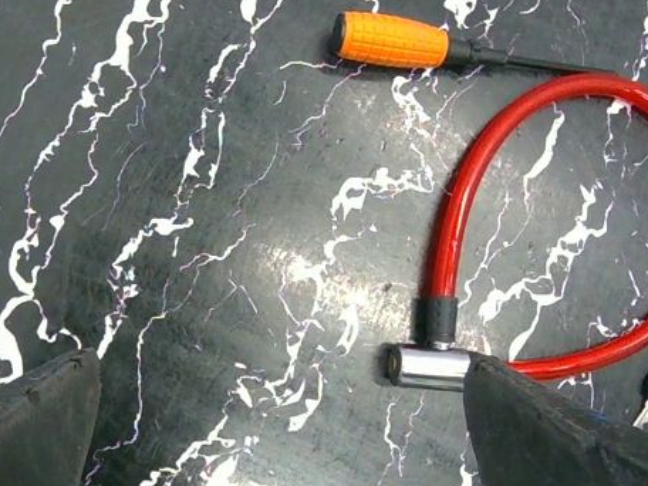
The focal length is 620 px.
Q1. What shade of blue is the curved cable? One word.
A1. Red

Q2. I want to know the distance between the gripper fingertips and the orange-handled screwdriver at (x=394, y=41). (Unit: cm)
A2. Roughly 25.3 cm.

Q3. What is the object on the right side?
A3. A bike cable lock

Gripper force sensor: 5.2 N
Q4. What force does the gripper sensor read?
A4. The gripper force sensor reads 5.2 N.

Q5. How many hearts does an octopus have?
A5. An octopus has three hearts.

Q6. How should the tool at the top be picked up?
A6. Grip it firmly by its handle and keep the tip pointed away from people.

